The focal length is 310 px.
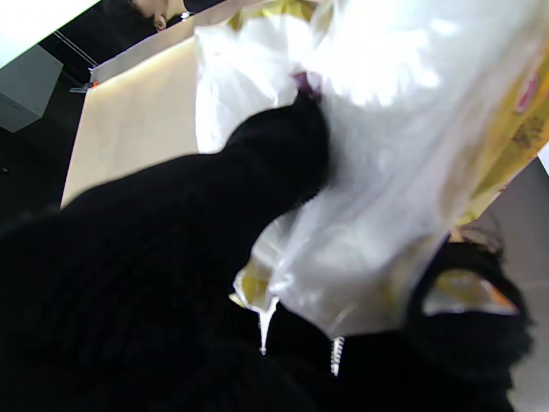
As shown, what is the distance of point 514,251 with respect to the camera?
445mm

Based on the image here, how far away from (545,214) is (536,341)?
0.617ft

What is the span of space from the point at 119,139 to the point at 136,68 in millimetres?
283

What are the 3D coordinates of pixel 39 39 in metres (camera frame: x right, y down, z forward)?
(-1.018, -0.722, 1.417)

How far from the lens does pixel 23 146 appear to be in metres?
2.36

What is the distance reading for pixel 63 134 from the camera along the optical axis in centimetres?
247.0

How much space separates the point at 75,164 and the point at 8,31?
0.85 metres

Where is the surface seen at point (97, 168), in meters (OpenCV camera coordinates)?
(-0.532, -0.112, 0.977)

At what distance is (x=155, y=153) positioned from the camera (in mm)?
880

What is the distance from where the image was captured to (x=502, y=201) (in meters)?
0.48

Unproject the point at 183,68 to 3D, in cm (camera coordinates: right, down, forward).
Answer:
(-26.9, -40.9, 95.5)

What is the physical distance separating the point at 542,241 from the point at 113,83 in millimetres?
1277

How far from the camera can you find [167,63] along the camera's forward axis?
1011mm

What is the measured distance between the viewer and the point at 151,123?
0.94 meters

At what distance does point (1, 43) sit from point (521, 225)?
1993 millimetres

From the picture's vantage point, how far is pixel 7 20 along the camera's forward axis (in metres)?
1.34

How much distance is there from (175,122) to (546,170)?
835mm

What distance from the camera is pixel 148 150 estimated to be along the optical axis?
89.8 centimetres
